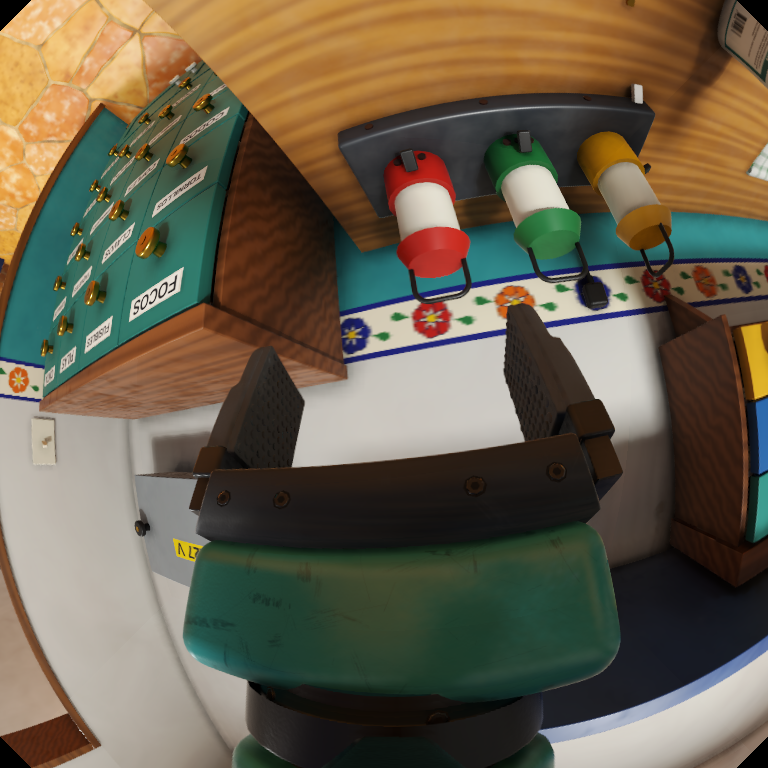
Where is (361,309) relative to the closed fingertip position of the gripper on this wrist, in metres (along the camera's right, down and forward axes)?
(-0.044, -0.122, 0.416)

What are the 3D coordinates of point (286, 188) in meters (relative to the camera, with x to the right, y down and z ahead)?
(-0.149, -0.299, 0.400)

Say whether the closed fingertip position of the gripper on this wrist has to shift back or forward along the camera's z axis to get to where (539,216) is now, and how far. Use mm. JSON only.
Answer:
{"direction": "forward", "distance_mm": 116}

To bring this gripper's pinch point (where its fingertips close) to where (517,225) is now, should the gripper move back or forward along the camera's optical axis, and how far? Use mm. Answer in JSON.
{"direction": "forward", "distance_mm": 153}

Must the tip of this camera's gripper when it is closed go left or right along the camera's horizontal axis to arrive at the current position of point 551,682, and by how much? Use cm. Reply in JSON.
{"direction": "right", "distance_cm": 2.5}

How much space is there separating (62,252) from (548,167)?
3.811 ft

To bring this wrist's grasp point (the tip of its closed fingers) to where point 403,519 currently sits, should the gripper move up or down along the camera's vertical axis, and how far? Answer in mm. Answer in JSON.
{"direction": "down", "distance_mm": 38}

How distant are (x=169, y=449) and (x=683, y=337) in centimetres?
107.7

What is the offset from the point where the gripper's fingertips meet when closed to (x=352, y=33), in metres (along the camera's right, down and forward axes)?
(-0.032, -0.307, 0.024)

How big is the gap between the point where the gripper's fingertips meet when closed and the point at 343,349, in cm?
42.6

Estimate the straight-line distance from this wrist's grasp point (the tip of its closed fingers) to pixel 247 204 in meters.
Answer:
0.314

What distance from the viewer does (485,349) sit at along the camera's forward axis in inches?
18.78

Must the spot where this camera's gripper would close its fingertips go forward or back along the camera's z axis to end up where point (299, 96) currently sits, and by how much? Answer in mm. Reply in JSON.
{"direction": "forward", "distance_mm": 91}

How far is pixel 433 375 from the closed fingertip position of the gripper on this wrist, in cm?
37.3

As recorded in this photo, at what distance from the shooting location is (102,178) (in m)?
0.516

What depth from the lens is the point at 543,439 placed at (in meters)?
0.063

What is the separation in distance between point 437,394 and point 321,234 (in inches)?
13.65

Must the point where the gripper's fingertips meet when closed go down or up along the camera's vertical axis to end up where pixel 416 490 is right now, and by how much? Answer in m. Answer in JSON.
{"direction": "down", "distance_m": 0.033}

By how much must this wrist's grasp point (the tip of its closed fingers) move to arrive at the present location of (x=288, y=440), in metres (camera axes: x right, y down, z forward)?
(-0.044, 0.034, -0.004)

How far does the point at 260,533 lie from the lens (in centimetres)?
6.2
